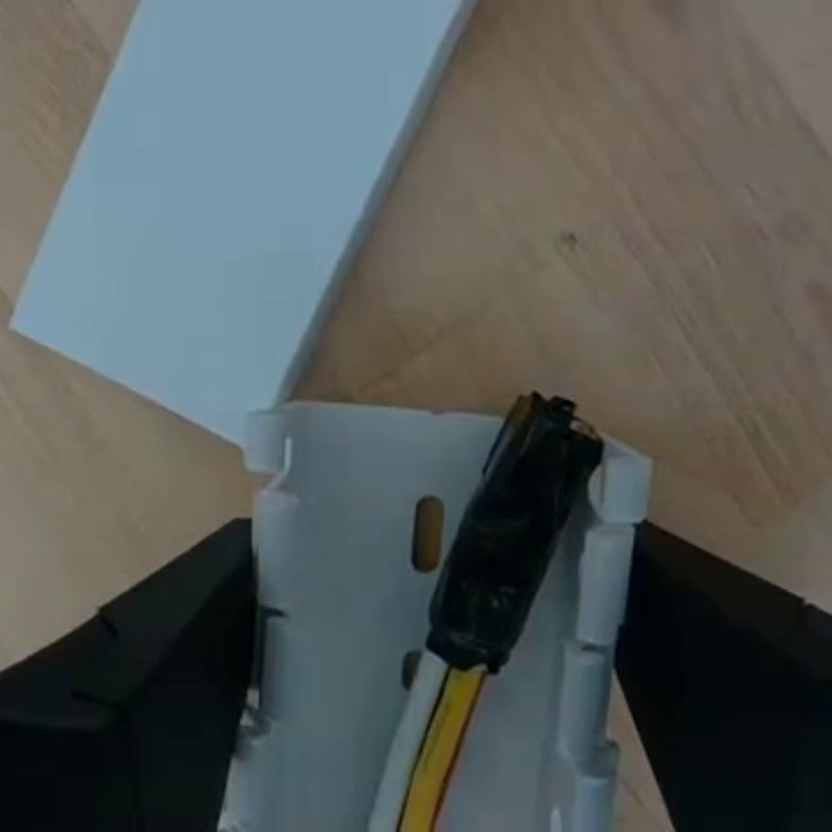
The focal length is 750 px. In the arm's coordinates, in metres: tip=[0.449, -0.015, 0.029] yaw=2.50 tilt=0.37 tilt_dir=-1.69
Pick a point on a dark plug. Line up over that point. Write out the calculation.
Dark plug: pixel (521, 532)
Going straight down, the gripper lands at: (426, 553)
Offset right in the image ≈ 0.013 m
Offset up in the image ≈ 0.006 m
Image right, in the arm's axes = (cos(yaw), sin(yaw)) = (cos(2.50), sin(2.50)) = (-0.801, 0.598)
Image up, in the arm's axes = (-sin(yaw), cos(yaw)) = (-0.598, -0.801)
Move = offset right × image right + offset up × image up = 0.013 × (-0.801, 0.598) + 0.006 × (-0.598, -0.801) = (-0.014, 0.003) m
Target = tip + move = (0.449, -0.015) + (-0.014, 0.003) = (0.435, -0.012) m
Length of the move = √((-0.014)² + 0.003²) = 0.014 m
Lined up already (within 0.02 m)? 0.014 < 0.02, so yes
